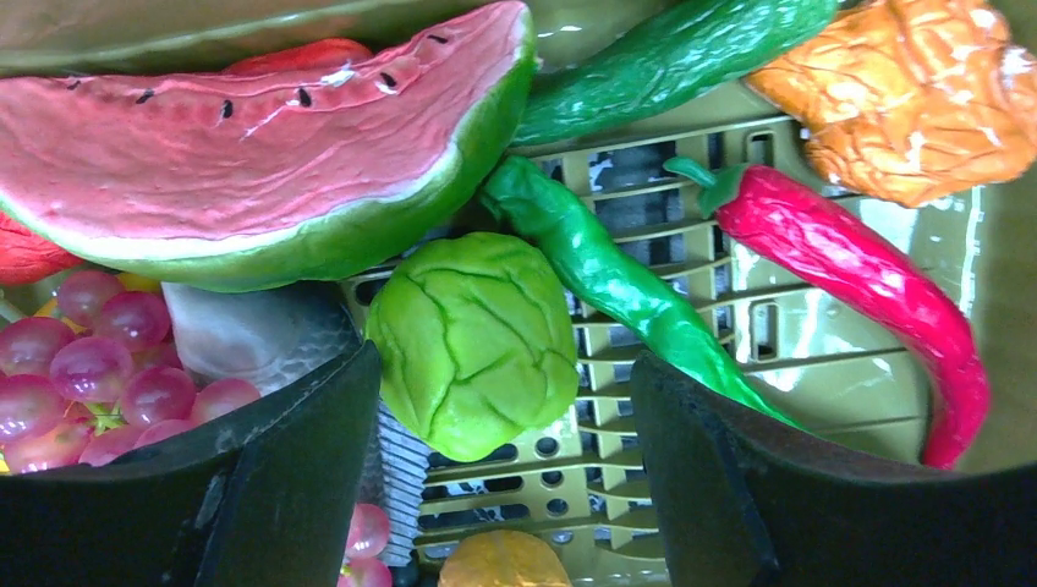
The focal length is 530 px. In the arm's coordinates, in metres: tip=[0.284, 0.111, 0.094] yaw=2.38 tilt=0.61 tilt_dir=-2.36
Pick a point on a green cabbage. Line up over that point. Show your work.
Green cabbage: at (471, 343)
Going straight down, the gripper lands at: (502, 365)
Error right in the picture ≈ -0.008 m
Error up in the picture ≈ 0.009 m
Picture right, in the arm's axes = (cos(yaw), sin(yaw)) = (cos(2.38), sin(2.38)) = (-0.724, 0.690)
Picture up, in the arm's axes = (-sin(yaw), cos(yaw)) = (-0.690, -0.724)
Move = error right × picture right + error up × picture up = -0.008 × (-0.724, 0.690) + 0.009 × (-0.690, -0.724) = (0.000, -0.012) m
New position = tip + move = (0.284, 0.111) + (0.000, -0.012) = (0.284, 0.099) m
Distance to move = √(0.000² + (-0.012)²) = 0.012 m
Lined up to begin with (within 0.02 m)? 0.012 < 0.02, so yes
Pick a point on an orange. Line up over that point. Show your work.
Orange: at (506, 563)
Going straight down, the gripper lands at: (502, 365)
Error right in the picture ≈ 0.001 m
Error up in the picture ≈ -0.093 m
Picture right, in the arm's axes = (cos(yaw), sin(yaw)) = (cos(2.38), sin(2.38)) = (-0.724, 0.690)
Picture up, in the arm's axes = (-sin(yaw), cos(yaw)) = (-0.690, -0.724)
Move = error right × picture right + error up × picture up = 0.001 × (-0.724, 0.690) + (-0.093) × (-0.690, -0.724) = (0.063, 0.068) m
New position = tip + move = (0.284, 0.111) + (0.063, 0.068) = (0.347, 0.179) m
Distance to move = √(0.063² + 0.068²) = 0.093 m
Lined up to begin with (within 0.02 m)? 0.093 ≥ 0.02, so no
